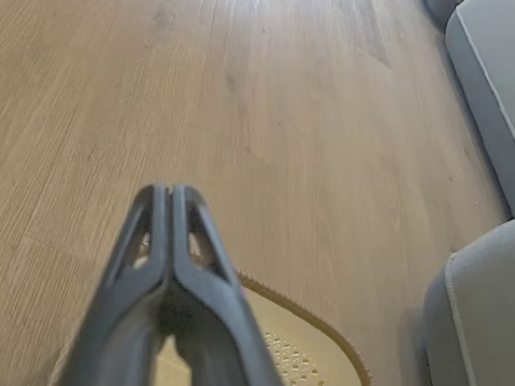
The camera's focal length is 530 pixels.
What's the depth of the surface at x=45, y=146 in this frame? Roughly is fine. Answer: 64 centimeters.
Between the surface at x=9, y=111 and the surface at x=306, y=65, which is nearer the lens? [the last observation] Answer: The surface at x=9, y=111.
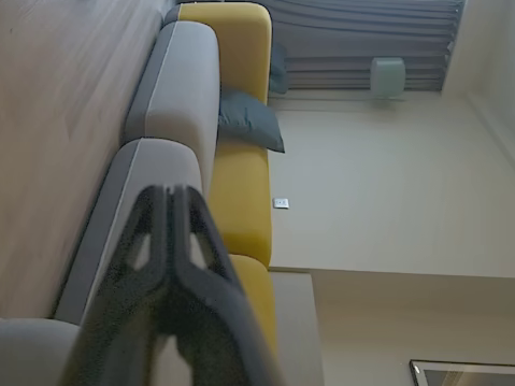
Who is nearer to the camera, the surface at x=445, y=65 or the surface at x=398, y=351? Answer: The surface at x=398, y=351.
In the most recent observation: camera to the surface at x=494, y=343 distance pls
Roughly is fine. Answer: 265 centimeters.
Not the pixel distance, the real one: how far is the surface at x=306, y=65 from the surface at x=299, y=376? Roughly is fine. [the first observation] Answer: 76 centimeters.
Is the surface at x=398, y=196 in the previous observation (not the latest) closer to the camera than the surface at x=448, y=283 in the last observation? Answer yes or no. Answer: Yes.
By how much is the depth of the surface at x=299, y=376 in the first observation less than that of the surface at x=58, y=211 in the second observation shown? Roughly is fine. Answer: 81 centimeters.
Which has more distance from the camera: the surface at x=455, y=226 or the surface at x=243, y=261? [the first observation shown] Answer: The surface at x=455, y=226.
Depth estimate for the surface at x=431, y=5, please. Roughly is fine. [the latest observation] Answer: 353 centimeters.
